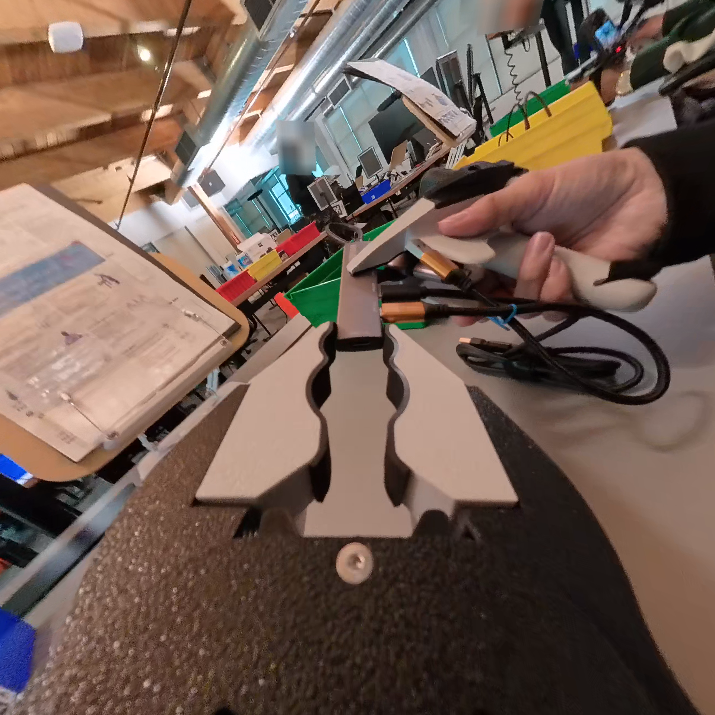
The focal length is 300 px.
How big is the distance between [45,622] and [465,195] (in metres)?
0.585

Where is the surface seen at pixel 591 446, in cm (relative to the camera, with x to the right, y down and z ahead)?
(13.5, 5.2, 17.4)

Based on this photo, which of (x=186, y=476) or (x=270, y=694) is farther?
(x=186, y=476)

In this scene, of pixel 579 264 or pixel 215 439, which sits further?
pixel 579 264

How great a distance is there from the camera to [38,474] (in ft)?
1.155

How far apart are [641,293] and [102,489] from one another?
3.594 m

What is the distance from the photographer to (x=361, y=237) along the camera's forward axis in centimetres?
22.0

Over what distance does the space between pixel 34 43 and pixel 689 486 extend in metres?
5.083

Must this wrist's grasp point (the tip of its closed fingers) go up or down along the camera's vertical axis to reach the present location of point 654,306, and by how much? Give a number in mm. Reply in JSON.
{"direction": "up", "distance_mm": 24}

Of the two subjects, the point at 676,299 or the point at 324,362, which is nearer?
the point at 324,362

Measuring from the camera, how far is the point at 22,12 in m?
2.241

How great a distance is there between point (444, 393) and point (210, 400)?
630 millimetres

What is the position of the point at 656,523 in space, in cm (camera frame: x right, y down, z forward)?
(13.4, 7.4, 13.5)

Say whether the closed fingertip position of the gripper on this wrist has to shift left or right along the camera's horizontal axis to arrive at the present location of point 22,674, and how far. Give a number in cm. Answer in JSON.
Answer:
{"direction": "left", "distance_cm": 29.9}

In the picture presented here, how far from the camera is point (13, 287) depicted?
0.424 m

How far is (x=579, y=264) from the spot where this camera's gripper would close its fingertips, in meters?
0.135

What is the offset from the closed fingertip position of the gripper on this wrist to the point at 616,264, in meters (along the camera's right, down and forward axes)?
(0.143, -0.037, 0.012)

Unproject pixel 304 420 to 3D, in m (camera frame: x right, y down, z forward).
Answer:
(-0.015, 0.017, 0.082)

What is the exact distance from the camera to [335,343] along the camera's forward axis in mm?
131

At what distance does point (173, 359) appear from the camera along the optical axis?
0.459 metres

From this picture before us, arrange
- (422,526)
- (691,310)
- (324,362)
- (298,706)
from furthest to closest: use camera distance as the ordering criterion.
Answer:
(691,310), (324,362), (422,526), (298,706)

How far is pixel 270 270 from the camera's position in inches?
82.98

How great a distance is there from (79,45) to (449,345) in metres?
4.214

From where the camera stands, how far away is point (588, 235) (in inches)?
7.18

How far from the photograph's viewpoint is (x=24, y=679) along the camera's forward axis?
0.266 m

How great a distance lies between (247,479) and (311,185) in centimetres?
392.5

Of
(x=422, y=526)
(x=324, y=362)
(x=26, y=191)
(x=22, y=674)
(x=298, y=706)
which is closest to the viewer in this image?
(x=298, y=706)
